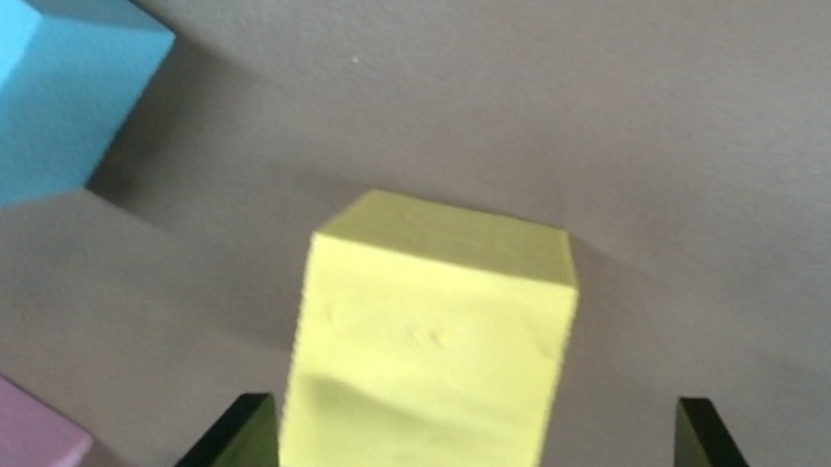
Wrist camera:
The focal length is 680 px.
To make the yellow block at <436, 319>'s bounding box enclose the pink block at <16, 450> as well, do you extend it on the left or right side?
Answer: left
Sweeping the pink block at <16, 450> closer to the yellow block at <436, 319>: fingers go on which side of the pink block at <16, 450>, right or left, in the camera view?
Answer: left
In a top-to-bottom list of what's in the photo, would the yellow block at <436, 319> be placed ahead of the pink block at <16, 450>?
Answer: yes
